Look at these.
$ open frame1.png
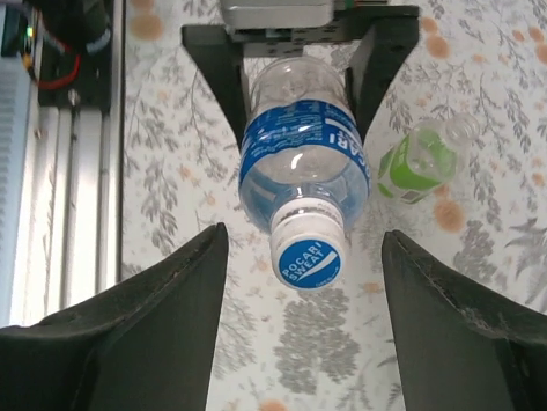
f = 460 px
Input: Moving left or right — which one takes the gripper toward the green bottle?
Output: right
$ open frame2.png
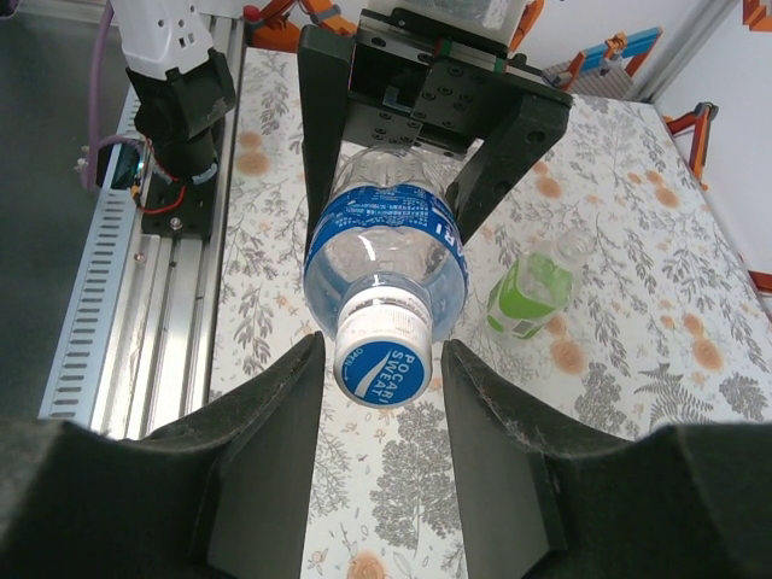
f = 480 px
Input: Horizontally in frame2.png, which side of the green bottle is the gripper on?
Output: left
